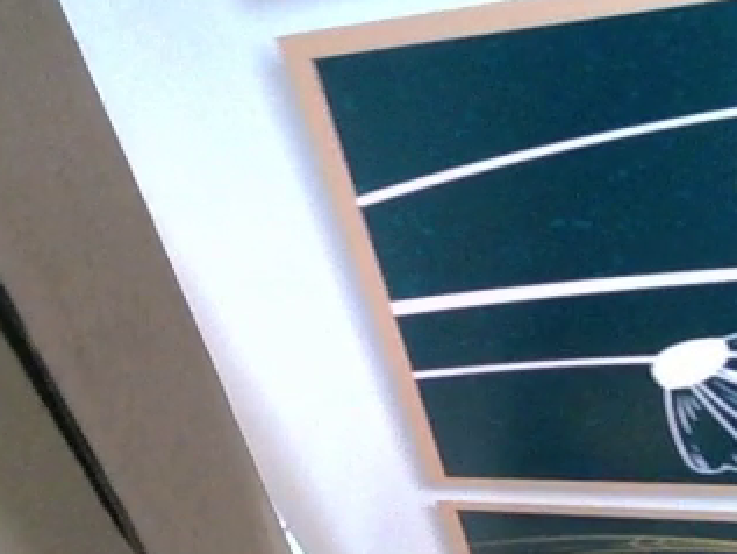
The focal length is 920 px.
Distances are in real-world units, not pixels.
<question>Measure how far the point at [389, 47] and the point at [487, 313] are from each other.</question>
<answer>The segment joining the point at [389, 47] and the point at [487, 313] has a length of 15.1 centimetres.</answer>
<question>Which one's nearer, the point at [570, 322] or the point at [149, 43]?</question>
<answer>Comparing the point at [570, 322] and the point at [149, 43], the smaller distance from the camera belongs to the point at [149, 43].</answer>
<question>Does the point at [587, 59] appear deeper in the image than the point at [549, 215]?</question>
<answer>No</answer>
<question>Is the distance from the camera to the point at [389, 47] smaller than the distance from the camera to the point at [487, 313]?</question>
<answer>Yes</answer>
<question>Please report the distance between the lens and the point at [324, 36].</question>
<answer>The camera is separated from the point at [324, 36] by 34.4 centimetres.</answer>
